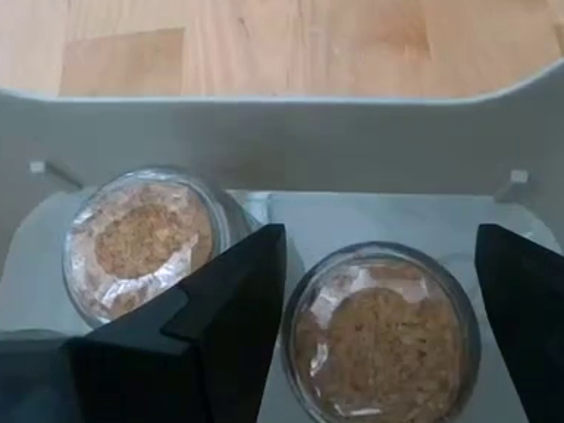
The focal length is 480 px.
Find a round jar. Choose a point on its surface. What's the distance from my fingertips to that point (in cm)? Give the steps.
Where the fingertips would meet: pixel (380, 252), depth ≈ 11.0 cm
Round jar: pixel (379, 340), depth ≈ 8.5 cm
Ahead = object depth - fingertip depth = 8.5 - 11.0 = -2.5 cm
Right of the fingertips ≈ -0.2 cm
Down from the fingertips ≈ 1.1 cm
Distance = √(ahead² + right² + down²) = √((-2.5)² + (-0.2)² + 1.1²) = 2.7 cm
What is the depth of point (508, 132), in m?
0.113
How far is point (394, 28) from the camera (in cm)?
18.0
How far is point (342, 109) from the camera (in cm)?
10.7
